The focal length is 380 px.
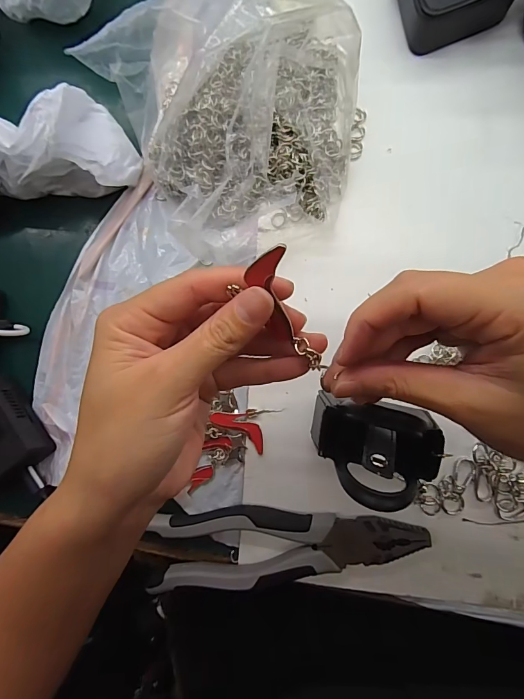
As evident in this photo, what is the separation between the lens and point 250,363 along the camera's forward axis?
192 mm

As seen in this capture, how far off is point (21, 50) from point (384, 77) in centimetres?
35.7

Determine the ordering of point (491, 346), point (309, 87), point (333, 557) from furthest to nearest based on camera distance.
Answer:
point (309, 87) → point (333, 557) → point (491, 346)

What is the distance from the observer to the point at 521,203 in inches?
11.11

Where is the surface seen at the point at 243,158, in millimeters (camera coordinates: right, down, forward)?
(-15, -148, 295)

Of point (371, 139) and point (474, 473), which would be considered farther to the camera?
point (371, 139)

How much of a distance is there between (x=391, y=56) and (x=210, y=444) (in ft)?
1.121

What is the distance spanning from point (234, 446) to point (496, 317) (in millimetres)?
207

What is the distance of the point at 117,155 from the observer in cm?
29.4

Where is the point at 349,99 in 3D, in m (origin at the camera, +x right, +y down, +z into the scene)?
(0.064, -0.185, 0.281)

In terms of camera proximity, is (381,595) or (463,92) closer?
(381,595)

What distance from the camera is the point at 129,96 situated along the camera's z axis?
0.321 meters

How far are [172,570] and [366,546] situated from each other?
0.454 ft

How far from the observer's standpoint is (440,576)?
0.858 ft

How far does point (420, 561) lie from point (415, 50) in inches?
15.10

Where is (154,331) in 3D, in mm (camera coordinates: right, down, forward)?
(-48, -8, 169)

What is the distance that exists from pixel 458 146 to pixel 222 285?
0.820ft

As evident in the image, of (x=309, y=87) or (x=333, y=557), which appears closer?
(x=333, y=557)

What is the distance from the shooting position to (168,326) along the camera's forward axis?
0.171 metres

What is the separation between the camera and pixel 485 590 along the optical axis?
25.7 cm

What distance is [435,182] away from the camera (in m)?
0.292

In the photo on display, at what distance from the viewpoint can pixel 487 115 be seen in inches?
11.54

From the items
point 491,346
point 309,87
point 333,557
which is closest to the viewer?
point 491,346
